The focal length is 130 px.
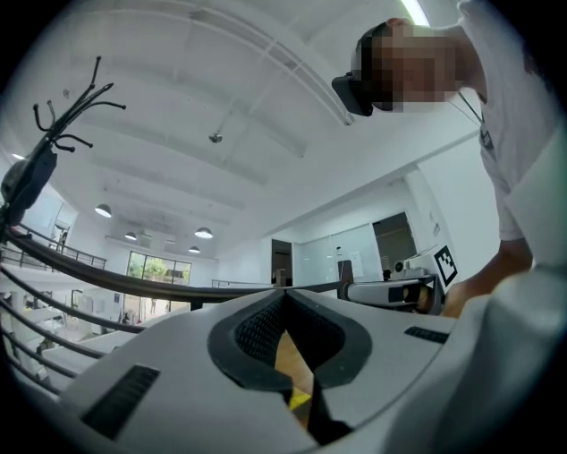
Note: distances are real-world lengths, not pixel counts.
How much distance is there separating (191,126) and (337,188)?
3539 mm

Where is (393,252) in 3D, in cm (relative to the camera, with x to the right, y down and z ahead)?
(348.7, 80.8, 356.0)

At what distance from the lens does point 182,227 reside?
609.9cm

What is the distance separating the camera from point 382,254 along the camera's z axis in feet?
12.436

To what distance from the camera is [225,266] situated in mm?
6312

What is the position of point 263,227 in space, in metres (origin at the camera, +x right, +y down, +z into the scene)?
(-0.579, 0.000, 3.859)

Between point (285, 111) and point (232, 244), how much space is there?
16.058 ft

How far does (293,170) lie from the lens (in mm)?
3344

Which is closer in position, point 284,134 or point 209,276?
point 284,134

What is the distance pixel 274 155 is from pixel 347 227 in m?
3.184

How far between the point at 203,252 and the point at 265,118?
7143 millimetres

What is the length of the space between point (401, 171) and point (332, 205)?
4.195 feet

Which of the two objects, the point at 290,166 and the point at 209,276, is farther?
the point at 209,276

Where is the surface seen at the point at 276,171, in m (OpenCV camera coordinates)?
(-0.207, -1.686, 3.920)

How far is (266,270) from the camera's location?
4374mm

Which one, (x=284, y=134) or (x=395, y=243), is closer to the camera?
(x=284, y=134)

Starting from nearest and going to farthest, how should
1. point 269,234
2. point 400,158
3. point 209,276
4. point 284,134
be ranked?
point 400,158, point 284,134, point 269,234, point 209,276

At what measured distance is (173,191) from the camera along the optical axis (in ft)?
13.275

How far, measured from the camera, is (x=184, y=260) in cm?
629.4

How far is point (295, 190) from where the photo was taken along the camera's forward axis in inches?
122.21

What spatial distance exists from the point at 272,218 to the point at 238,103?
2783 millimetres

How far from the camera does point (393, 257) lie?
3.537 metres

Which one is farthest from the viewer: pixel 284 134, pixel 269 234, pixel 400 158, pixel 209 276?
pixel 209 276
